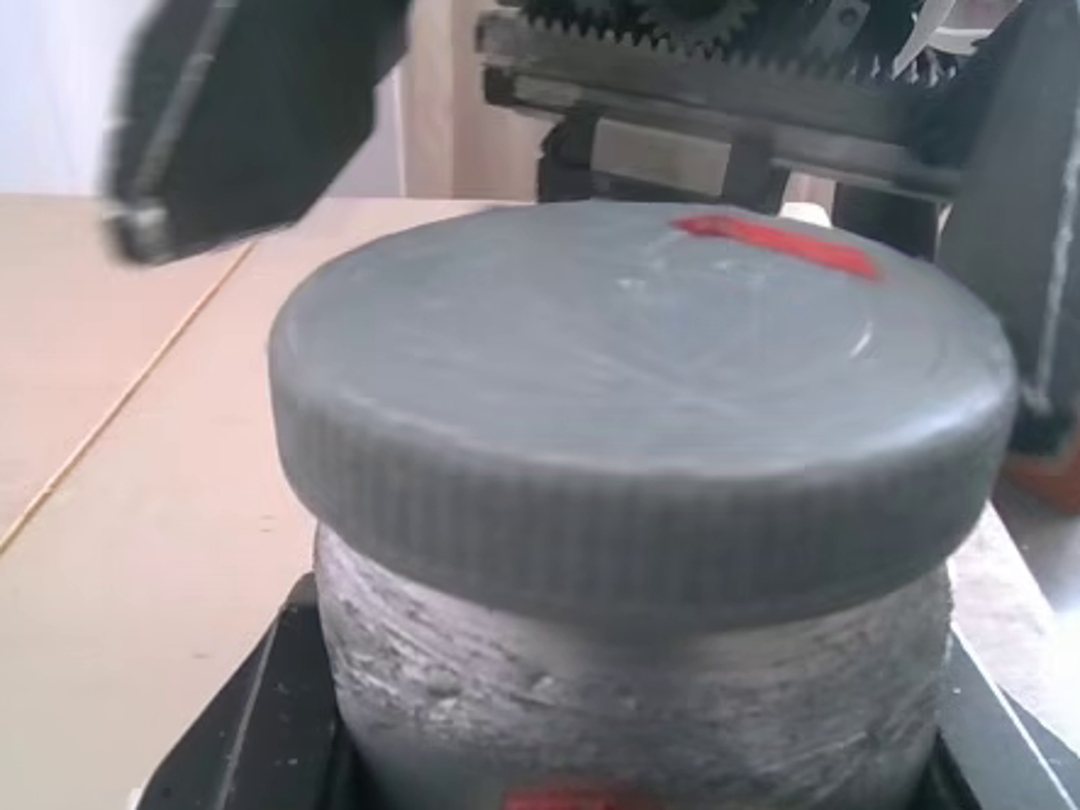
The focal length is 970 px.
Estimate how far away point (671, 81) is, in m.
0.12
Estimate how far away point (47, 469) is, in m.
0.41
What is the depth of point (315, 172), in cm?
9.6
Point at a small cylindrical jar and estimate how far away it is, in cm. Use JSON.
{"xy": [696, 720], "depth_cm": 5.5}
